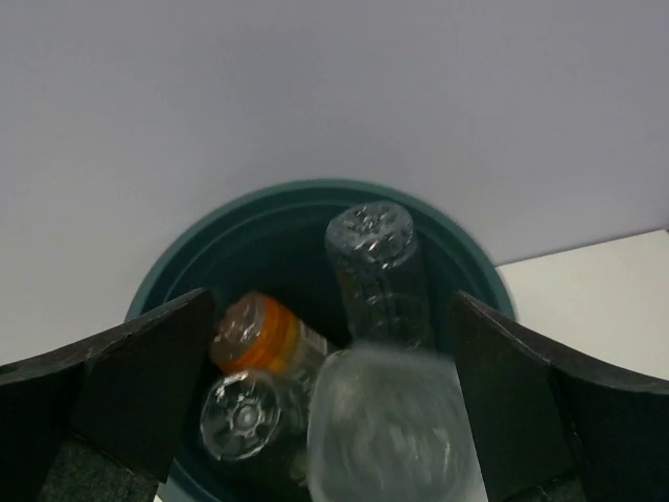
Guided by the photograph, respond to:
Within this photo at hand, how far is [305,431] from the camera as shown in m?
0.250

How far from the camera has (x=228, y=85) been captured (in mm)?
278

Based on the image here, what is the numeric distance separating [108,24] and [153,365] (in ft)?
0.727

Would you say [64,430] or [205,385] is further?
[205,385]

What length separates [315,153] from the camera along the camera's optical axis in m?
0.339

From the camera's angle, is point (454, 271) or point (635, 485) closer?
point (635, 485)

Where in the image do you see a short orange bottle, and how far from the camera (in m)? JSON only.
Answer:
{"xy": [256, 328], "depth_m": 0.285}

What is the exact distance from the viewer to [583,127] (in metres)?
0.387

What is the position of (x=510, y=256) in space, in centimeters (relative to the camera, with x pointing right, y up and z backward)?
(22.2, -1.2, -54.5)

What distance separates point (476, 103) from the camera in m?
0.337

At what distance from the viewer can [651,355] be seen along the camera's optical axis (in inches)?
18.29

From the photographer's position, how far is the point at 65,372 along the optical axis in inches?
2.94

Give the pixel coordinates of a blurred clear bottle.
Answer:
(387,417)

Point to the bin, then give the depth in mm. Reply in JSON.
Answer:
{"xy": [314, 204], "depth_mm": 303}

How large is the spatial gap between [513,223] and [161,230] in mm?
385

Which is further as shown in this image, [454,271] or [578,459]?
[454,271]

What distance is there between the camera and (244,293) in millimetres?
317

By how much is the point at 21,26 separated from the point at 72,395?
249 mm

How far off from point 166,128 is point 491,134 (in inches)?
10.70

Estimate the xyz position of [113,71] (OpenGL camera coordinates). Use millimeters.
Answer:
(-144, 110, -254)
